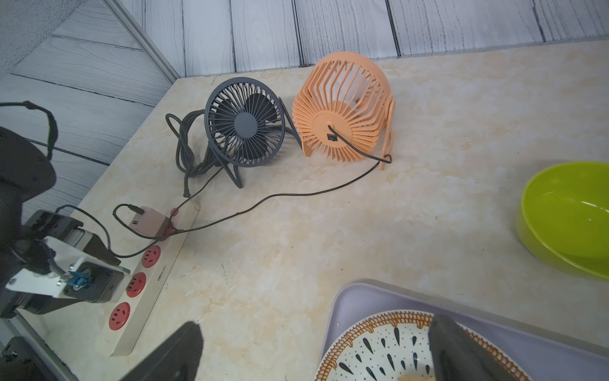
the orange desk fan at x=342, y=109 forward offset from the fingertips along the gripper's pointing direction - 25.7 cm.
Vertical direction from the tool axis to the orange desk fan at x=342, y=109 in wrist view - Up.
lateral gap from the jaws to the orange desk fan at x=342, y=109 - 5.0 cm to the right.
